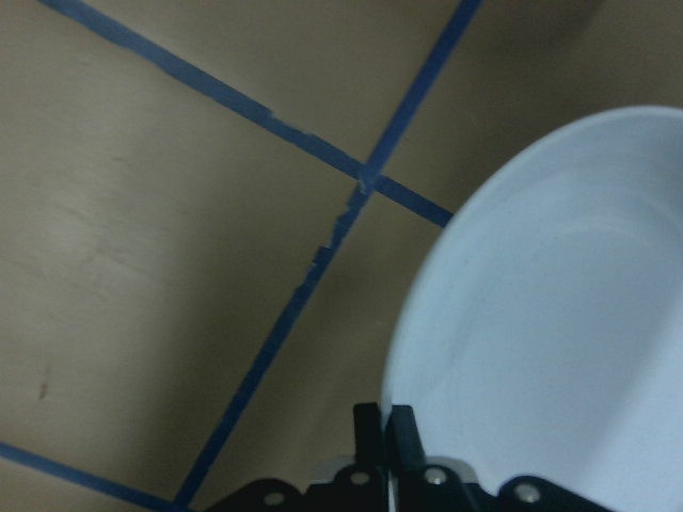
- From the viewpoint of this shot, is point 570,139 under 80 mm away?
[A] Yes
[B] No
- [B]
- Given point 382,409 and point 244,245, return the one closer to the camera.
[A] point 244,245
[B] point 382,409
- [B]
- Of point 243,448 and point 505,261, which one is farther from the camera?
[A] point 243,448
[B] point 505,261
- [A]
